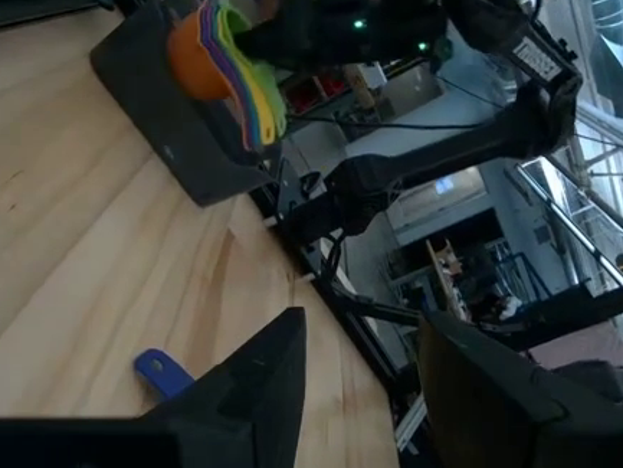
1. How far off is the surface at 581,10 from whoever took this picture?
136.0 in
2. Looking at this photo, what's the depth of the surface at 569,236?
185.7 in
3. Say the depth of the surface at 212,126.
17.5 in
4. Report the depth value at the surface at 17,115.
12.0 in
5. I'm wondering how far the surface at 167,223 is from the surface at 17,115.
5.6 in
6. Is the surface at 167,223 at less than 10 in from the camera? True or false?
false
